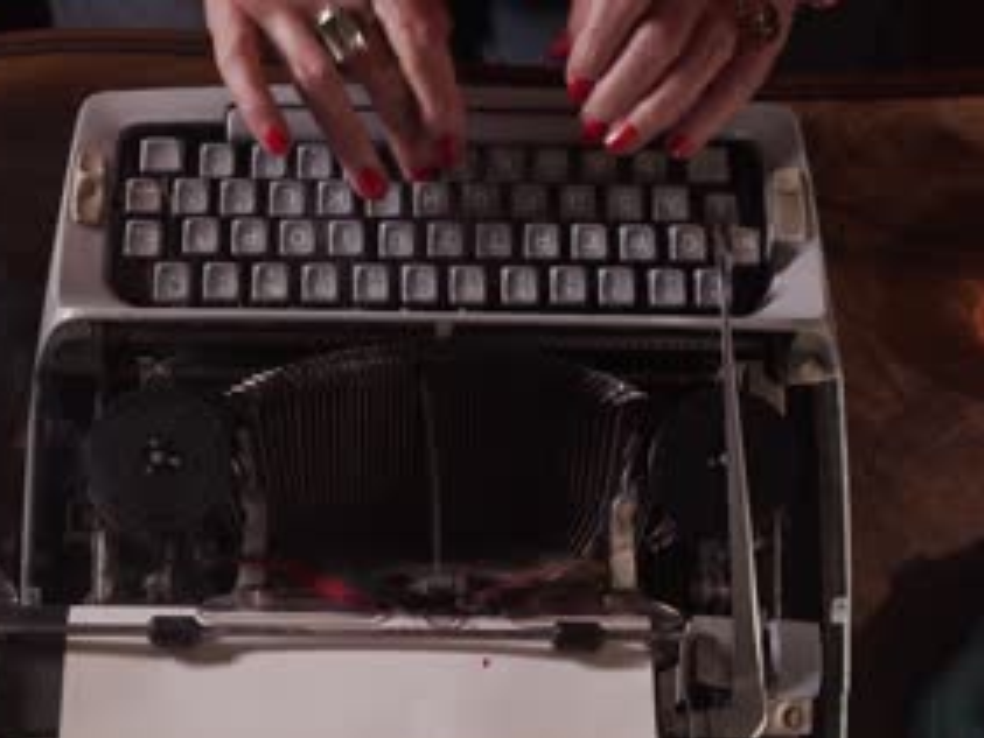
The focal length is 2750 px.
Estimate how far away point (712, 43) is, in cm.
106.8
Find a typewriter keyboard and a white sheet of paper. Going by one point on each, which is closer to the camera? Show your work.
Typewriter keyboard: at (432, 232), depth ≈ 104.5 cm
White sheet of paper: at (348, 715), depth ≈ 92.7 cm
Comparison: 92.7 < 104.5
Answer: white sheet of paper
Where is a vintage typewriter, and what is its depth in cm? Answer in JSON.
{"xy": [428, 445], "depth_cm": 101.7}
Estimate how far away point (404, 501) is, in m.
1.02
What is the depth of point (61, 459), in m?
1.03
